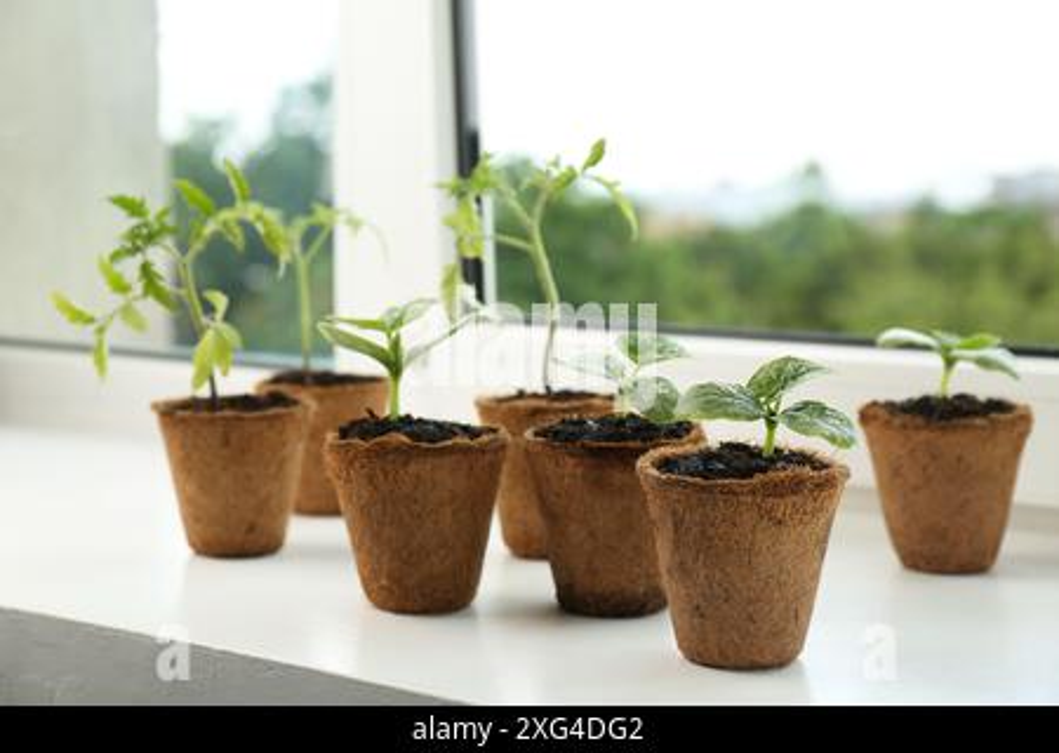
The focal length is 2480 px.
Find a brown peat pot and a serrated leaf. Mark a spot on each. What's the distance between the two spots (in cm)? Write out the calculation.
Brown peat pot: pixel (742, 556), depth: about 99.4 cm
Serrated leaf: pixel (718, 403), depth: about 101.7 cm
Gap across the image: about 6.1 cm
Depth gap = 101.7 - 99.4 = 2.3 cm
Straight-line distance = sqrt(gap across the image^2 + depth gap^2) = sqrt(6.1^2 + 2.3^2) = 6.5 cm
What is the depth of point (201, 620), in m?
1.086
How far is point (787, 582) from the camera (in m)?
1.001
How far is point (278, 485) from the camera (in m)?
1.214
